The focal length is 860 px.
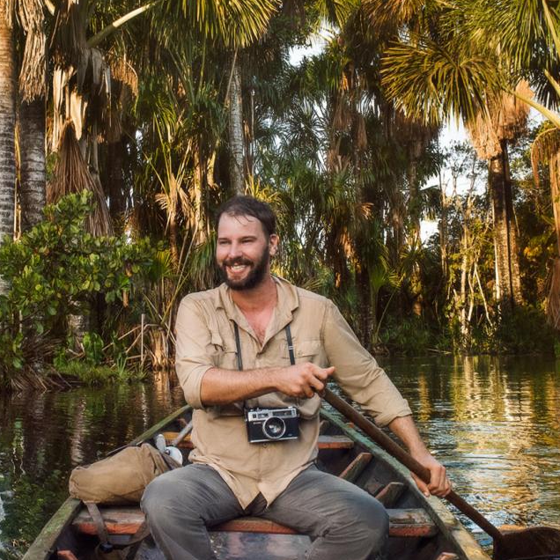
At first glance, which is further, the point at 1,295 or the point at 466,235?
the point at 466,235

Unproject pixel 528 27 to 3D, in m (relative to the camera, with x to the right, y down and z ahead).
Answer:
(4.15, -4.20, 14.31)

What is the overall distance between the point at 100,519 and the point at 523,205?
26.9m

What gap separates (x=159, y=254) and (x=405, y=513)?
1302cm

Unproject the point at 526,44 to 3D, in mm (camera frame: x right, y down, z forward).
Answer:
(4168, -3975, 14491)

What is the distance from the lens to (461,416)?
1042 cm

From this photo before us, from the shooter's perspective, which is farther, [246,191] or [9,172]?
[246,191]

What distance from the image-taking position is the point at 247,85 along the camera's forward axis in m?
25.3

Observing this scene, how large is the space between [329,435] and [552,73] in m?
13.0

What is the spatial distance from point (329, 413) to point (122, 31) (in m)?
9.34

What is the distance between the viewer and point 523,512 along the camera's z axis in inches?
216

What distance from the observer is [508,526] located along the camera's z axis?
14.5 feet

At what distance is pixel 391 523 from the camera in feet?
12.0

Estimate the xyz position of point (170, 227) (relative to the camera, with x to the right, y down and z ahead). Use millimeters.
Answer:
(-2339, -1118, 18343)

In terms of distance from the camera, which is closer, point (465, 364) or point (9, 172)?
point (9, 172)

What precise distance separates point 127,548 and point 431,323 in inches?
988

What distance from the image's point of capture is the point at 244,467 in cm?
322

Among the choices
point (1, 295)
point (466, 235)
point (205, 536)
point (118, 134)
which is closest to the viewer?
point (205, 536)

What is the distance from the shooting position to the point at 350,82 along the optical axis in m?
24.7

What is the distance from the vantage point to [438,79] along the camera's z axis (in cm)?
1673

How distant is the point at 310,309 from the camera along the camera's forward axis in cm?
340

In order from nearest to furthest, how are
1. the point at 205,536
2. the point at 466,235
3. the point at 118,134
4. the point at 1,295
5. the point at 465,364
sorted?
the point at 205,536 < the point at 1,295 < the point at 118,134 < the point at 465,364 < the point at 466,235

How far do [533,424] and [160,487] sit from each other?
23.6ft
